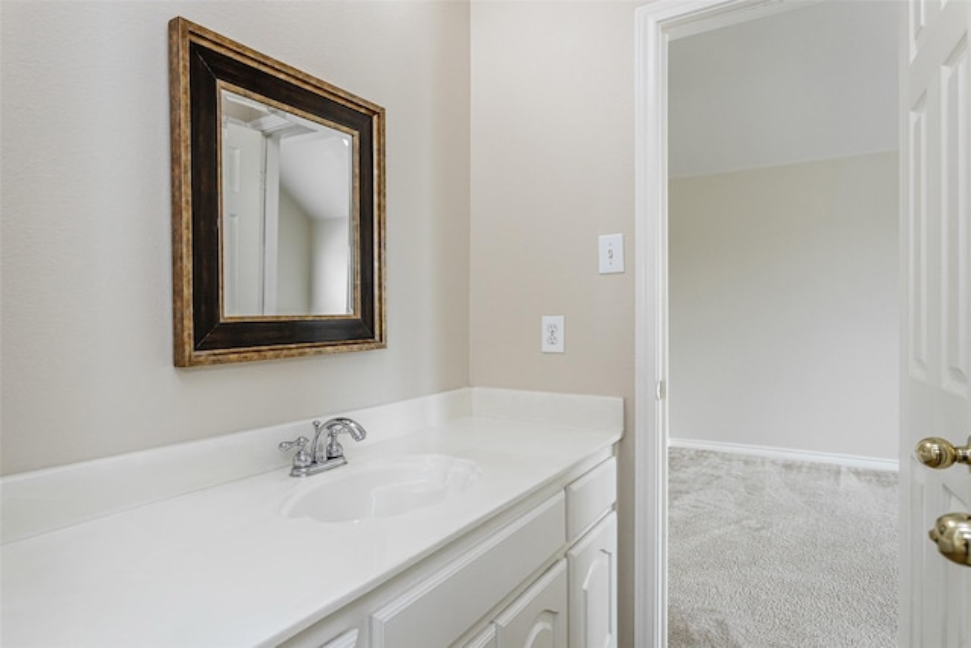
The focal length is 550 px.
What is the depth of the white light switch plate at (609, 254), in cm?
167.4
